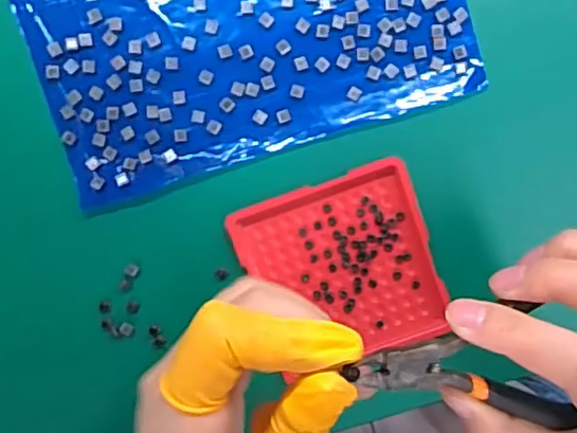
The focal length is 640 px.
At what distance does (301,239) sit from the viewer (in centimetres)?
35.5

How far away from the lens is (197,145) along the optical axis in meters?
0.36

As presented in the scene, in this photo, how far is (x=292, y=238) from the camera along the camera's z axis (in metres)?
0.35

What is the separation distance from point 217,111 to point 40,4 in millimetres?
107

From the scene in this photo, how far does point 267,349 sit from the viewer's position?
0.18 metres

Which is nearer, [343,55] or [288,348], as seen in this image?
[288,348]

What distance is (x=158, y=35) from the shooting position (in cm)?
35.4

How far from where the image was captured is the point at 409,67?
0.34 metres

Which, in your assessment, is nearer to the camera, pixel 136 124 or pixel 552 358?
pixel 552 358

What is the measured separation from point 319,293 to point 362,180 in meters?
0.07

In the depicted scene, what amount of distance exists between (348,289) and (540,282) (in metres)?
0.16

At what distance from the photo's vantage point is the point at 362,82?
347 millimetres

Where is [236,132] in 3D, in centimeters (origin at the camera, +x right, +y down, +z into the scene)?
(-2.7, -4.5, 35.4)

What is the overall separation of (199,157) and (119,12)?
0.282 feet

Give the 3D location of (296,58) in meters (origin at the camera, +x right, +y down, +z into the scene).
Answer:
(0.005, -0.084, 0.348)

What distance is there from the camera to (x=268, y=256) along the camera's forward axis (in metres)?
0.35

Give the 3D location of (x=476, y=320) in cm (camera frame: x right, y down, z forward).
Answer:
(6.0, 3.3, 19.5)

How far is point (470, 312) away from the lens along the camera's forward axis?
0.20 meters

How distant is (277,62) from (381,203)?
0.09 m

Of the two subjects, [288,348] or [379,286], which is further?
[379,286]

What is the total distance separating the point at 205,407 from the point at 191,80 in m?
0.21
